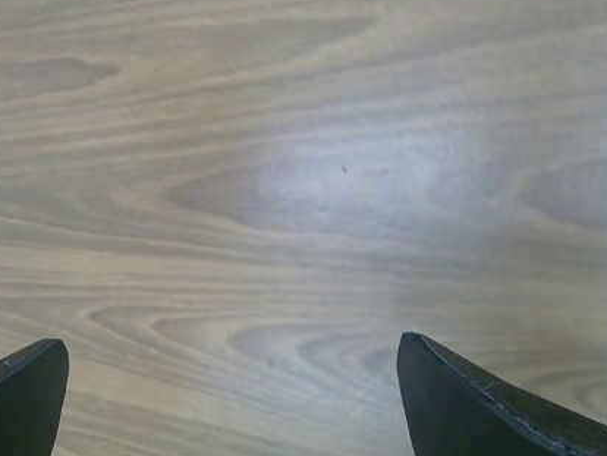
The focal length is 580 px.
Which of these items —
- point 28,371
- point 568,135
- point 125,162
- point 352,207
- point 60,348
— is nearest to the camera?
point 28,371

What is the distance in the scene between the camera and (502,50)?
21.4 centimetres

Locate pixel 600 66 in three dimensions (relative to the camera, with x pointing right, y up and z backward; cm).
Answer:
(9.6, 5.2, -20.1)

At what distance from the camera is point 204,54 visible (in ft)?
0.89

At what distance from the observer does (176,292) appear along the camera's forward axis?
27.7cm

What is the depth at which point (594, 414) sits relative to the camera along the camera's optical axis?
0.20 metres

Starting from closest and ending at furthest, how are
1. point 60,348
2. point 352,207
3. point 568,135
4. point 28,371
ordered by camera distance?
point 28,371, point 60,348, point 568,135, point 352,207

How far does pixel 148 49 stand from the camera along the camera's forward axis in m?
0.28

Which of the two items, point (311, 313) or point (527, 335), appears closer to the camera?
point (527, 335)

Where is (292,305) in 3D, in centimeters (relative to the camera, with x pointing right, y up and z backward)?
(-0.5, -3.4, -24.9)

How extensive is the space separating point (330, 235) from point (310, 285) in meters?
0.02

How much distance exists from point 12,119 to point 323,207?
0.678 ft

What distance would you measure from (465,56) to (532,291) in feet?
0.29

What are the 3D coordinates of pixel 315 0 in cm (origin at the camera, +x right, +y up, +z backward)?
(0.5, 9.3, -24.6)

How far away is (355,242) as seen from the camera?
23.7 centimetres

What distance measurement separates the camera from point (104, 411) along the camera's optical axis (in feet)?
0.98

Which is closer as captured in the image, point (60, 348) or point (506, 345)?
point (60, 348)

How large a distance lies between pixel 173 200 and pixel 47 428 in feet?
0.54

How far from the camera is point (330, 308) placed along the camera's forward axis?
9.51 inches

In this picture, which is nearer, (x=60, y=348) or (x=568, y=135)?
(x=60, y=348)

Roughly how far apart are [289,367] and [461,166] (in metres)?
0.11

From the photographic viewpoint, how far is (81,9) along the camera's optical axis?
306 mm

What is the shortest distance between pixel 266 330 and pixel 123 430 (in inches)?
4.18
